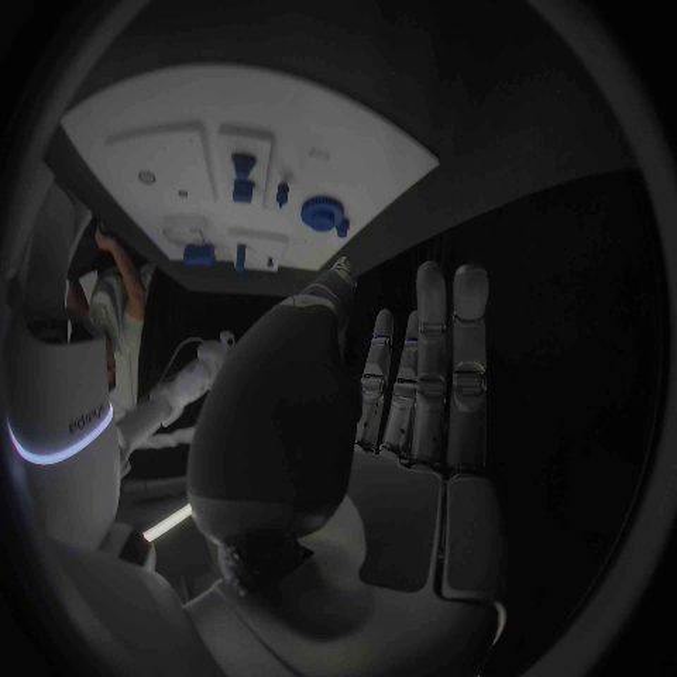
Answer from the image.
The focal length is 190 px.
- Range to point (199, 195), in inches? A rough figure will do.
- about 7 in
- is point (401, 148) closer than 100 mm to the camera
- no
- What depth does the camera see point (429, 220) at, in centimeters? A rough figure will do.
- about 26 cm
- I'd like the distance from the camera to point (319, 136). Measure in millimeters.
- about 137 mm
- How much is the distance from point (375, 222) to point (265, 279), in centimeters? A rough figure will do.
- about 42 cm
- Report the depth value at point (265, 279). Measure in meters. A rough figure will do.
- about 0.57 m
